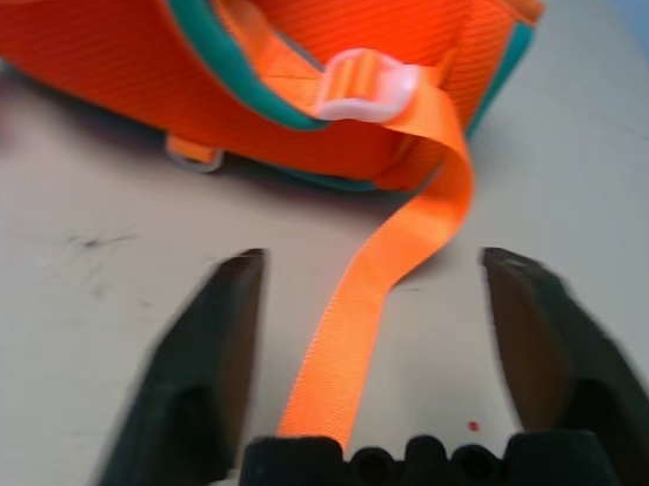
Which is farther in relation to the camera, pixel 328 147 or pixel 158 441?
pixel 328 147

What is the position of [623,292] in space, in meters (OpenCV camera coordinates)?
(0.184, 0.031, 0.277)

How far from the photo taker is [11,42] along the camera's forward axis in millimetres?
184

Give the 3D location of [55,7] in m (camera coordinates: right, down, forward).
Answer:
(-0.096, -0.085, 0.166)

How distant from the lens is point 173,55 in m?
0.175

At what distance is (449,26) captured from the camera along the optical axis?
197 mm

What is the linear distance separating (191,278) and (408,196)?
5.26 inches

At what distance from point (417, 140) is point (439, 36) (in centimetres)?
4.5

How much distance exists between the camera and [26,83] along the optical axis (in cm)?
23.7

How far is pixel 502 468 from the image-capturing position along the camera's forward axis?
6.3cm

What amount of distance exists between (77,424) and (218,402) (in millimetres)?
94

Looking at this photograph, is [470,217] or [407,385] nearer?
[407,385]

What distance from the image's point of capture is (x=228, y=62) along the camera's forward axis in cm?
16.4

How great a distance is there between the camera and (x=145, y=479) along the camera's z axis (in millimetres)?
59

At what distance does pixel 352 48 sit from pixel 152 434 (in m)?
0.169

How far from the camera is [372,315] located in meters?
0.198

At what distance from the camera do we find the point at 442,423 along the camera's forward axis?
0.180m

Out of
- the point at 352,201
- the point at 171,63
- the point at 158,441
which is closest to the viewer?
the point at 158,441

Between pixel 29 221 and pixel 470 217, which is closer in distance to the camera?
pixel 29 221

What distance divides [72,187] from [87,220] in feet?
0.068

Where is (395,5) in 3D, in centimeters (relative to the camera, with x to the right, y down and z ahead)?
(2.9, -9.8, 18.8)

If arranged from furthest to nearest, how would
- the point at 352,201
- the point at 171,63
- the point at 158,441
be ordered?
the point at 352,201
the point at 171,63
the point at 158,441

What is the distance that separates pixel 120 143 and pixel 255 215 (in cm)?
7.7
